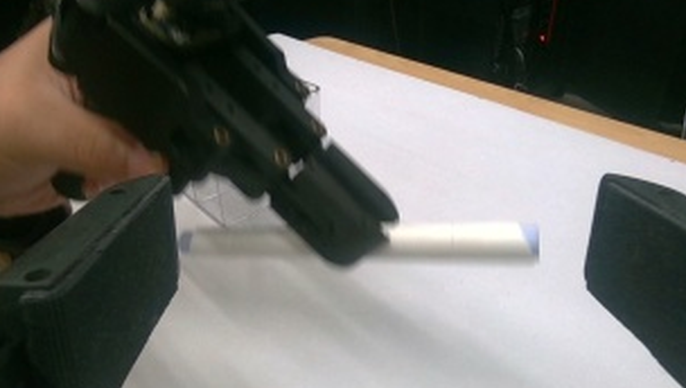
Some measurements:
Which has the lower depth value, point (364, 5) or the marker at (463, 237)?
marker at (463, 237)
